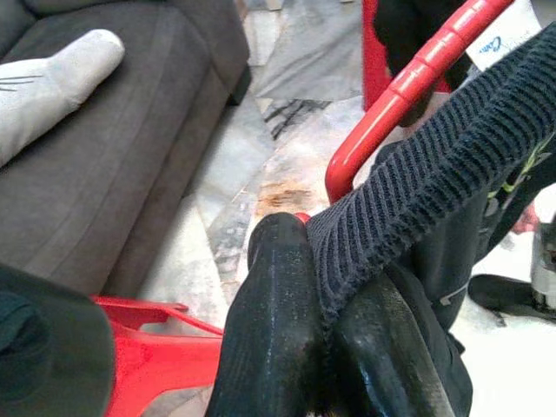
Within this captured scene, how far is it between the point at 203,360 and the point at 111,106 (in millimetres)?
515

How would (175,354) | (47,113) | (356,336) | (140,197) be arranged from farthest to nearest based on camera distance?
(140,197), (47,113), (175,354), (356,336)

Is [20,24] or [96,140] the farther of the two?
[20,24]

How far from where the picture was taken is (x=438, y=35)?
0.423 ft

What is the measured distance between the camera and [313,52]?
110.3cm

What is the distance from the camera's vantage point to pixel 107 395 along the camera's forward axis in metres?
0.398

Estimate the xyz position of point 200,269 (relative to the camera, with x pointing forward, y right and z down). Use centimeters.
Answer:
(90.7, -20.6, 15.7)

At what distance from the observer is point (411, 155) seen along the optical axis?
2.53 inches

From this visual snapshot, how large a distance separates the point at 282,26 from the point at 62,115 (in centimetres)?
82.2

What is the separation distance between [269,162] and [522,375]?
0.720m

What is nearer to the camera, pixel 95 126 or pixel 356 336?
pixel 356 336

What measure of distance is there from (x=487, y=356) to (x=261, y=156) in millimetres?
699

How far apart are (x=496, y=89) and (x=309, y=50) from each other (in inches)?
45.58

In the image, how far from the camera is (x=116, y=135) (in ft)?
2.283

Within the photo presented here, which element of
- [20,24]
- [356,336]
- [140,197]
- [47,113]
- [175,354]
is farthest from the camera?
[20,24]

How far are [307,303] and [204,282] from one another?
86.9 cm

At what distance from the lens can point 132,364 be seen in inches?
17.72

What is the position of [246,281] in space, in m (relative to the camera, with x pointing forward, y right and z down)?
(0.068, -0.006, 0.014)

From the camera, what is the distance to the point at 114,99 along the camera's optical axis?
70.0 cm

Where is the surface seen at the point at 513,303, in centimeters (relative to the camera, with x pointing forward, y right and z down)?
(61.5, 41.4, 16.7)

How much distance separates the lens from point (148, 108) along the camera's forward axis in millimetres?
742

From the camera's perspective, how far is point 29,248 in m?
0.604

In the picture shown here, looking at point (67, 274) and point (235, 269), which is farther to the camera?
point (235, 269)
